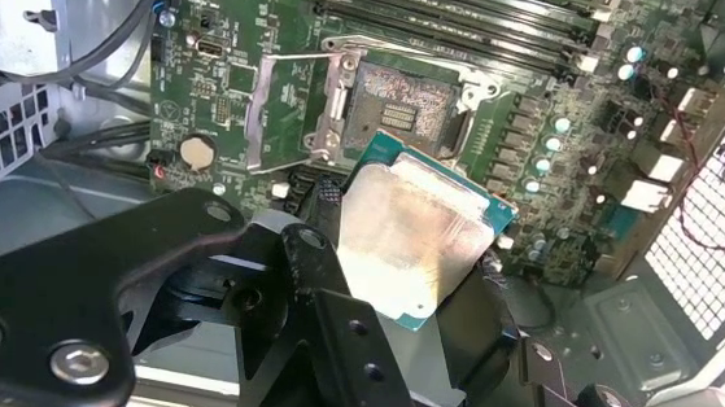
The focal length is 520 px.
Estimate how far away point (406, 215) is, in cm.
13.8
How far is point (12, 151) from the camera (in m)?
0.281
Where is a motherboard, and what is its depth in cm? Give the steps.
Location: (531, 75)
Edges: (152, 125), (693, 125)
Span in pixels = 693 - 152 = 541 px
Actual span ≈ 31.1 cm
Depth = focal length · actual span / span in pixels = 520 · 31.1 / 541 = 29.9 cm
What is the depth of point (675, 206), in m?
0.292
